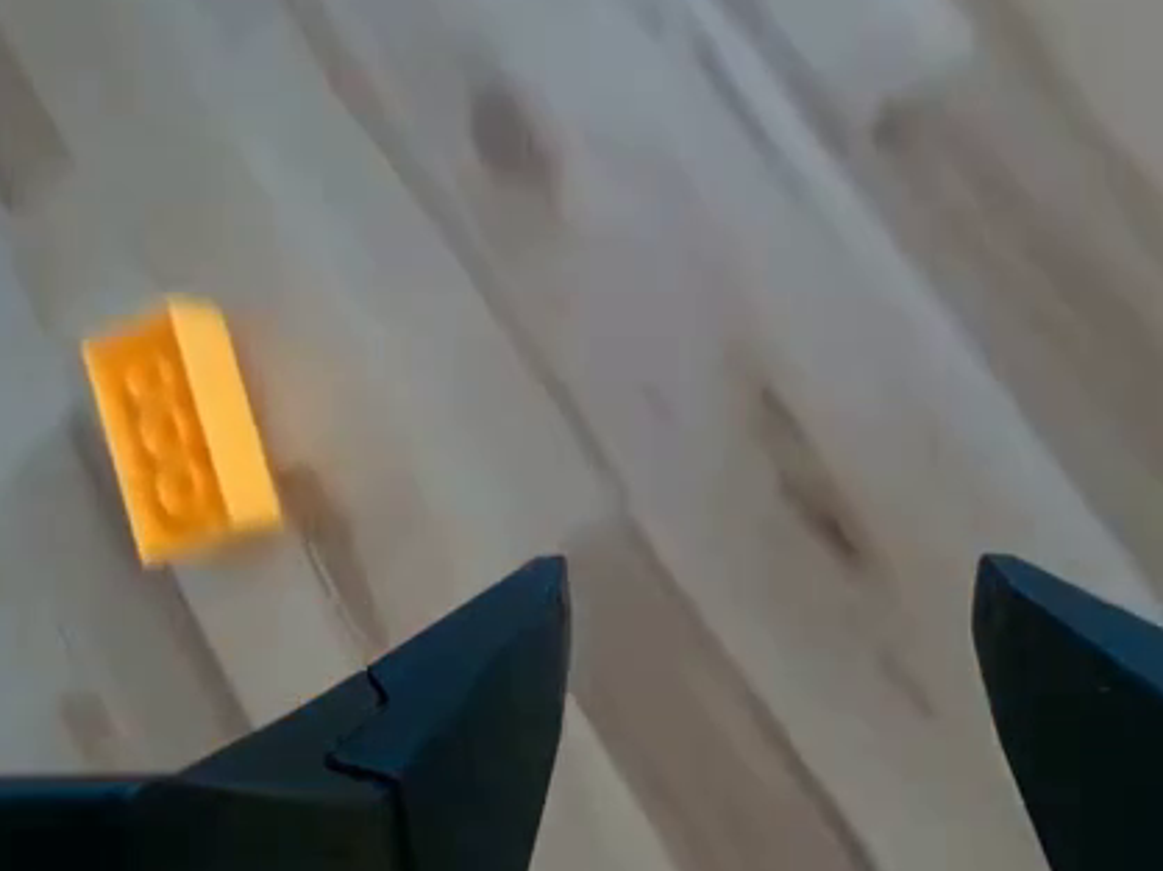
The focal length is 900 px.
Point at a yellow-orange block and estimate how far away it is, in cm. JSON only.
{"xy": [173, 413], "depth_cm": 23.8}
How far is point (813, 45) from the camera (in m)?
0.221
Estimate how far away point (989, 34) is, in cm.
21.1
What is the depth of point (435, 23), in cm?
24.5
